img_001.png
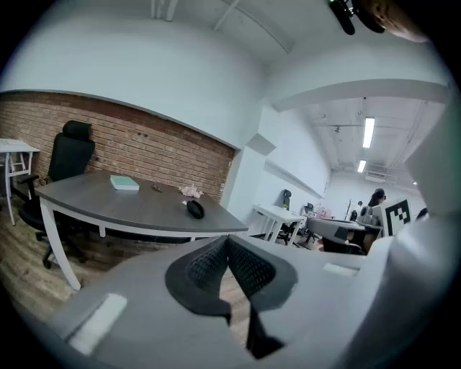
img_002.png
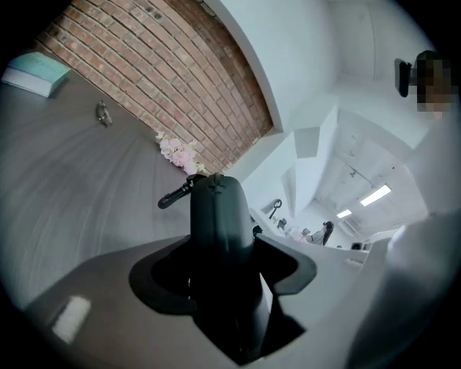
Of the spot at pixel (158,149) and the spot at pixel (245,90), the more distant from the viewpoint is the spot at pixel (245,90).
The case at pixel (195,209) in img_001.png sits 2 ft from the camera.
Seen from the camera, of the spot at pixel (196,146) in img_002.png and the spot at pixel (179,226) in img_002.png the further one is the spot at pixel (196,146) in img_002.png.
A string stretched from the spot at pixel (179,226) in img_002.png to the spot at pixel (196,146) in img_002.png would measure 2 ft.
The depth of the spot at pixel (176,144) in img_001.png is 4 ft.
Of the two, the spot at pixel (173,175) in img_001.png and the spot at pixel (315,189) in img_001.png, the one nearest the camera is the spot at pixel (173,175) in img_001.png.
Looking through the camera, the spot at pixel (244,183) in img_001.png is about 5 ft away.
